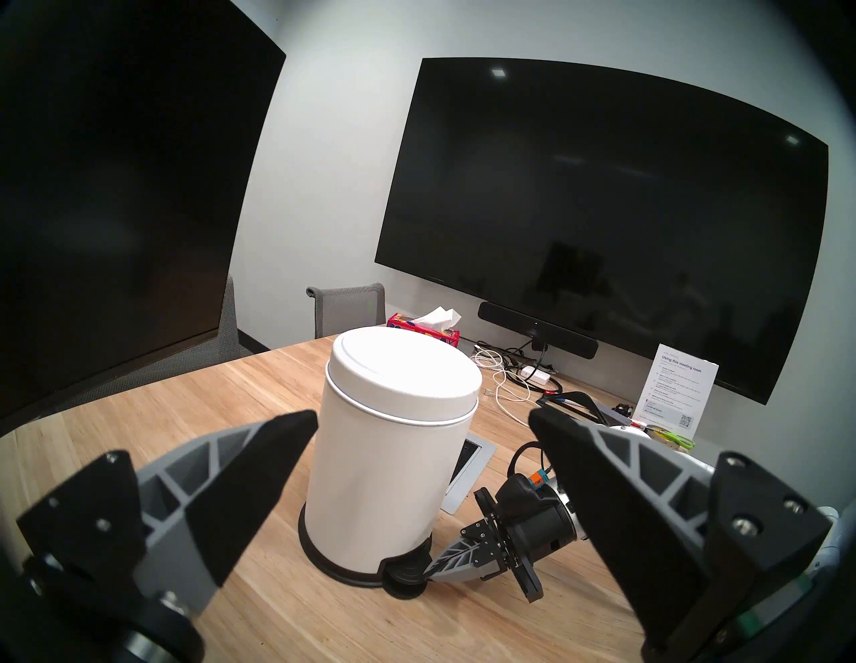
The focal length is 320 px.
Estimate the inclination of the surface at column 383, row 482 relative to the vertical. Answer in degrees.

0°

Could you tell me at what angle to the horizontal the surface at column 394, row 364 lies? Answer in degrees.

2°

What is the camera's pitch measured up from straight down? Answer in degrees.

73°

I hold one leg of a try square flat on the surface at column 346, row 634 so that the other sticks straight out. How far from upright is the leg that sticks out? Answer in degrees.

0°

